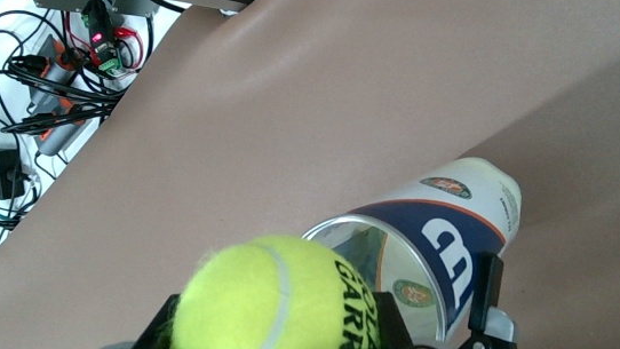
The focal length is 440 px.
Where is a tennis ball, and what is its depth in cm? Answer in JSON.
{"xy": [276, 330], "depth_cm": 11.4}
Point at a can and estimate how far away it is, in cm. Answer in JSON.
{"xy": [415, 244], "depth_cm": 18.2}
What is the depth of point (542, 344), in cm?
34.7
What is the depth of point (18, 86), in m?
0.709
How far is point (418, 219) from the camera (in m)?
0.202
